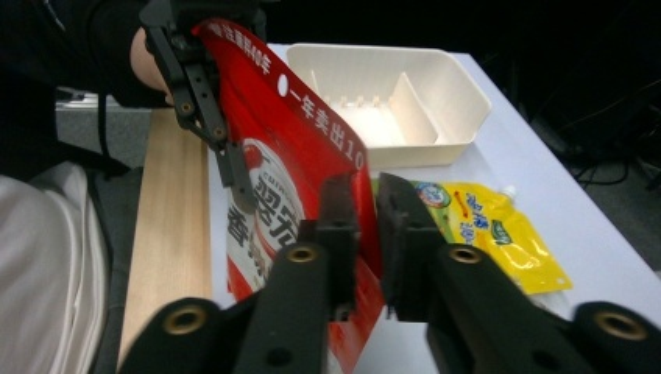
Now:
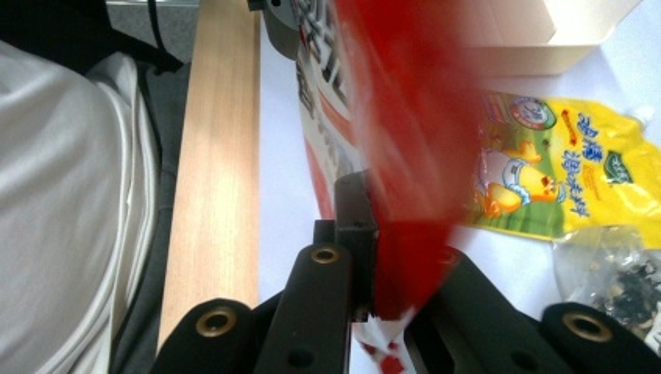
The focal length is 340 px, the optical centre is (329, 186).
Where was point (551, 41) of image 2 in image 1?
[436, 142]
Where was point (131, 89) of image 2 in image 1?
[81, 196]
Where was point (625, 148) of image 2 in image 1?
[503, 217]
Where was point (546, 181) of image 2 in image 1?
hidden
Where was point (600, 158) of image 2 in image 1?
[487, 226]
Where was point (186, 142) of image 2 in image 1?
[138, 241]
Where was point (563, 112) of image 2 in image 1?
[455, 193]
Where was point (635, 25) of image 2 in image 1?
[494, 128]
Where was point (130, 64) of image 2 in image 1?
[79, 172]
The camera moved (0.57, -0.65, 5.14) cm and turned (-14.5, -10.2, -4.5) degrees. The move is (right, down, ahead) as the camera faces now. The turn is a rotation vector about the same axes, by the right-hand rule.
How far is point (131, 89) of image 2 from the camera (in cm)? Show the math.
In image 1: (81, 196)
Lens distortion: small
Without the rotation = (81, 196) rotated by (14.5, 10.2, 4.5) degrees = (161, 96)
Parallax in x = 161 - 131 = 30 px
Pixels from centre = 161 - 329 = -168 px
Depth = (focal length * move right - pixels from centre * move ahead) / parallax = (340 * 0.57 - (-168) * 5.14) / 30 = (193.8 - (-863.52)) / 30 = 1057.32 / 30 = 35.2 cm
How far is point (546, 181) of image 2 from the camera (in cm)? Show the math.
In image 1: hidden, so can't triangulate
Depth by eye ≈ 27.6 cm
